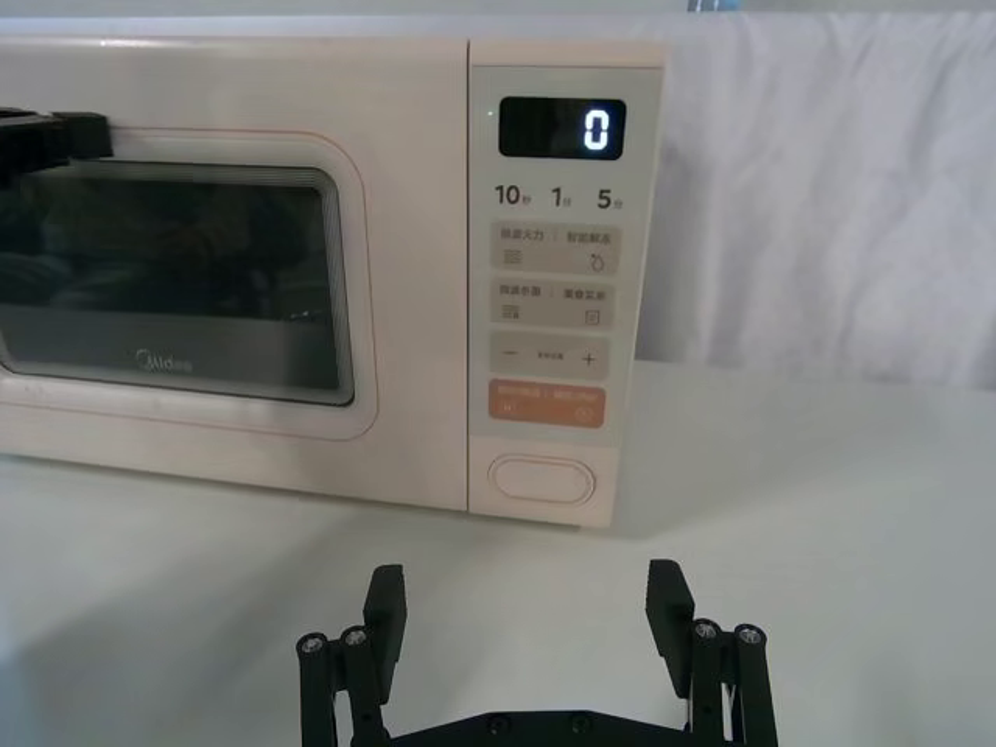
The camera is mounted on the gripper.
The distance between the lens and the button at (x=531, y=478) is 33 centimeters.
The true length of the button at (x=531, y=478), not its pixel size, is 6 centimeters.
